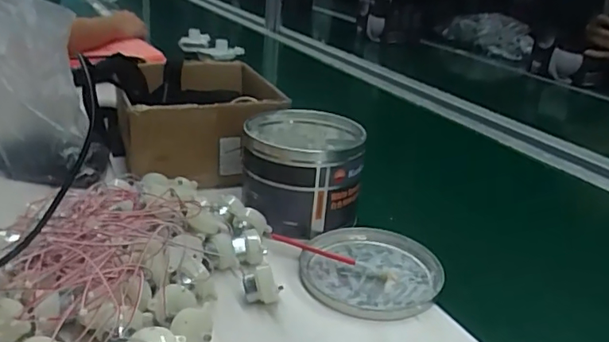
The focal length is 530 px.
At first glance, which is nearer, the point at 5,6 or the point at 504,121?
the point at 5,6

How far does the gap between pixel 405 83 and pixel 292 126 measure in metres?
0.655

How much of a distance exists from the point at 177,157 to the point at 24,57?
0.673 ft

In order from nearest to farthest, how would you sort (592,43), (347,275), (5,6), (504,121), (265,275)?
(265,275), (347,275), (5,6), (504,121), (592,43)

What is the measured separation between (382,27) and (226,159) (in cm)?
126.1

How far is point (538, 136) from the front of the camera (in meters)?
0.939

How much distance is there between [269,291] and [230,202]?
0.416 feet

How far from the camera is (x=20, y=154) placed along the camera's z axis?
631 millimetres

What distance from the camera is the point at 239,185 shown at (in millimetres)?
644

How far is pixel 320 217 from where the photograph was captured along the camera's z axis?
0.534 m

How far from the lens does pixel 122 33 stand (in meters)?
1.250

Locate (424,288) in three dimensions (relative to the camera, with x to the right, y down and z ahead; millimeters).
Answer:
(108, 105, 480)

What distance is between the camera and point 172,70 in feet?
2.529

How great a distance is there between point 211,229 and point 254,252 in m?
0.044

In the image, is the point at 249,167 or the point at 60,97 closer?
the point at 249,167

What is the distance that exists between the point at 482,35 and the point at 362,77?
59.7cm

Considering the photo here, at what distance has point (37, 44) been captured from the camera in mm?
609

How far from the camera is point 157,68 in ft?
2.462

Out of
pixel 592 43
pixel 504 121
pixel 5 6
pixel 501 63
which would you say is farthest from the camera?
pixel 501 63

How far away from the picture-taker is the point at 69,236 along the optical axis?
410mm

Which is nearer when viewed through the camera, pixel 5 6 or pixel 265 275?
pixel 265 275

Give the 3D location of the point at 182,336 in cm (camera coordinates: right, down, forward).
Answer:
(-8.5, 11.5, 37.3)

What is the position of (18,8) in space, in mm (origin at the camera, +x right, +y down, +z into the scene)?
(-319, -182, 597)
